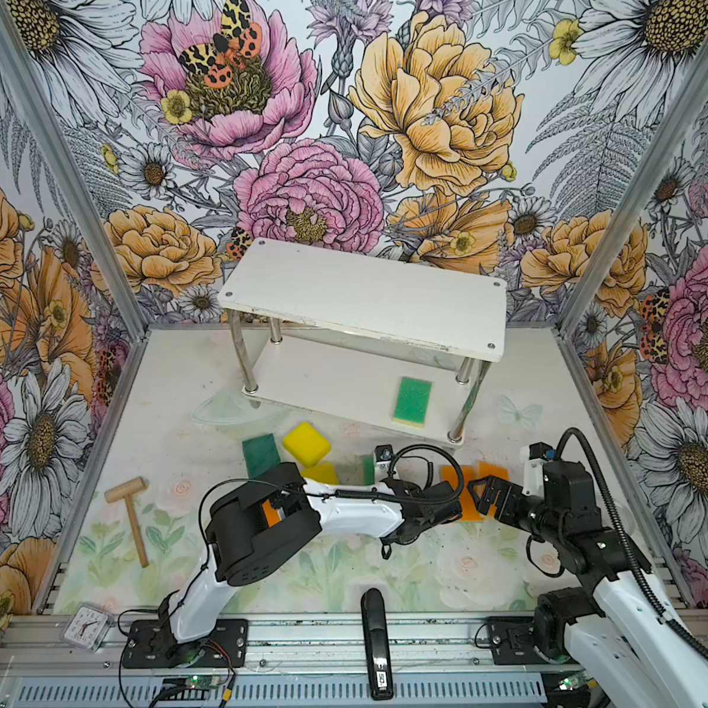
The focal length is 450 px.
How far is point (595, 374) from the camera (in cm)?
116.4
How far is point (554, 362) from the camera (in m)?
1.193
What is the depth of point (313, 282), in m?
0.836
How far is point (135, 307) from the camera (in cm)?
122.0
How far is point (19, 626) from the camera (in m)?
0.787
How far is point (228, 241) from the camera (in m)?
1.087
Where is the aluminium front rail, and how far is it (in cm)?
(167, 664), 66.2 cm
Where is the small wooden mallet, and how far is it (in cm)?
(115, 492), 91.0 cm
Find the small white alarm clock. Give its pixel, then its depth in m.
(88, 626), 0.754 m
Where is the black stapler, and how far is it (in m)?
(373, 603), 0.764 m
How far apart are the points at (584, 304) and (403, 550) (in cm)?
82.4
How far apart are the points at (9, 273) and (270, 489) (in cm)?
64.2
